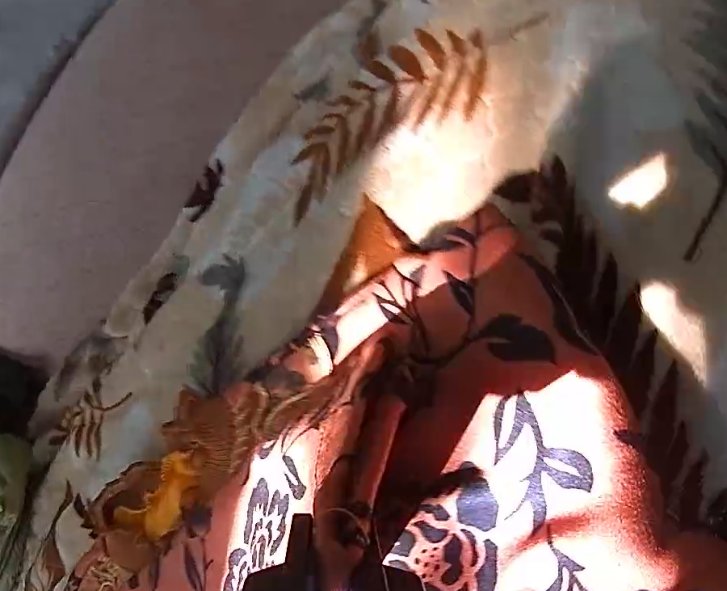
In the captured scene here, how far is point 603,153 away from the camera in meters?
0.185

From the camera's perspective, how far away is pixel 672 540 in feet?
0.344

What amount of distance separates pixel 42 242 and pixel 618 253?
464 millimetres

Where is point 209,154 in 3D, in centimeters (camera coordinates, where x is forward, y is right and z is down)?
(39.9, -12.7, -12.3)

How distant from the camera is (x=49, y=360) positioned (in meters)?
0.441

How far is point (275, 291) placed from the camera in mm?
294

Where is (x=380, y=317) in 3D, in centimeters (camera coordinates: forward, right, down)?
(21.4, 0.7, 0.9)

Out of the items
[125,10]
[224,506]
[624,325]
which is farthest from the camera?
[125,10]

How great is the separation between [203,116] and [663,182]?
346 millimetres

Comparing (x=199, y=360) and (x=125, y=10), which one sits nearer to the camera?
(x=199, y=360)

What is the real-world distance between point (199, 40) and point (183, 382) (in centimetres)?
28.1

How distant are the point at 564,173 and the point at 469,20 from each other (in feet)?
0.509

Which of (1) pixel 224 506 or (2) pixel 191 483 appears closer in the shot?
(1) pixel 224 506

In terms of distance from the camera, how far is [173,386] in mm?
322

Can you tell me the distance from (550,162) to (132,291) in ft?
1.228

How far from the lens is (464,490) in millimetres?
149

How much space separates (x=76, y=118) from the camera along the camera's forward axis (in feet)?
1.268

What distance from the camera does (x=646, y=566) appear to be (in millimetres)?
103

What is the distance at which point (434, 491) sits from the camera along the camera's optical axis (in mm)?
155

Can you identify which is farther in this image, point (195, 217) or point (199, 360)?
point (195, 217)

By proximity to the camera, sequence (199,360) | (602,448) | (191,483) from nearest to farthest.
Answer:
(602,448), (191,483), (199,360)

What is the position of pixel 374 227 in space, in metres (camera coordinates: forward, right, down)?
(0.259, 0.006, -0.036)

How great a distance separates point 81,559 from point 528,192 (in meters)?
0.389
